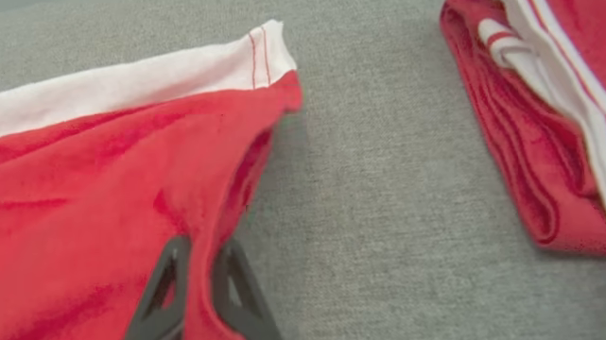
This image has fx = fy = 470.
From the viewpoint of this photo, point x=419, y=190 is 15.8 cm away.
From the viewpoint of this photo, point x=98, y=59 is 22.0 cm away.
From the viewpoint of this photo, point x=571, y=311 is 13.3 cm away.
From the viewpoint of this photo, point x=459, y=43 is 20.0 cm away.
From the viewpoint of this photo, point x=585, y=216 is 13.9 cm away.
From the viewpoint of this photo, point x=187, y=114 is 15.0 cm away.
